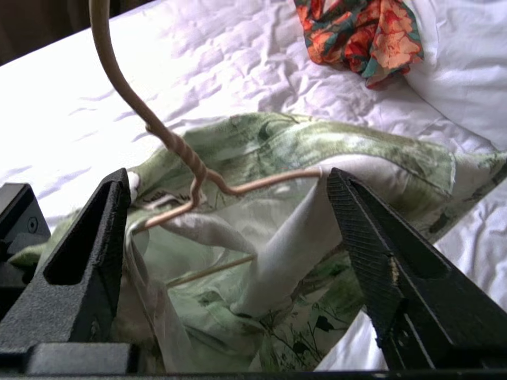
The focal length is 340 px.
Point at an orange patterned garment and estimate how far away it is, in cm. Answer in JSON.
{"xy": [362, 37], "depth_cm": 74.6}
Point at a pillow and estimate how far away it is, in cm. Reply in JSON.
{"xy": [483, 68], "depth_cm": 67.2}
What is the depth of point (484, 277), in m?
0.591
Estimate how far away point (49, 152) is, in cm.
63.7
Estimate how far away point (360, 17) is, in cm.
74.1
